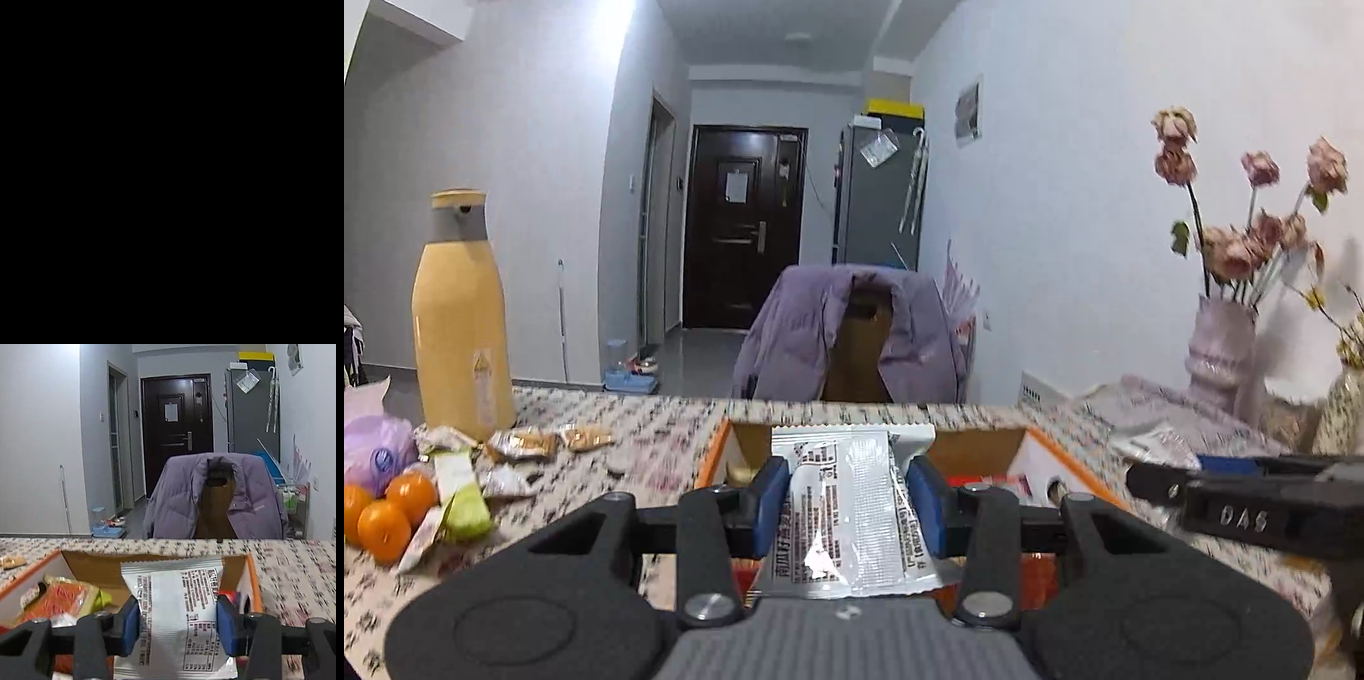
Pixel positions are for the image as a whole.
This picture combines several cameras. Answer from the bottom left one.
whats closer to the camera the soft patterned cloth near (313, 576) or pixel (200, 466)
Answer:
the soft patterned cloth near (313, 576)
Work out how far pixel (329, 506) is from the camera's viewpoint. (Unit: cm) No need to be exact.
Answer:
about 151 cm
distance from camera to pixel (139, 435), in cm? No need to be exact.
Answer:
about 471 cm
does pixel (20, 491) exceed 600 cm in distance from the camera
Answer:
no
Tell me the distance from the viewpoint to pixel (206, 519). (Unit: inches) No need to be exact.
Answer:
about 49 in
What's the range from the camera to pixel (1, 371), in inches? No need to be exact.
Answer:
about 104 in
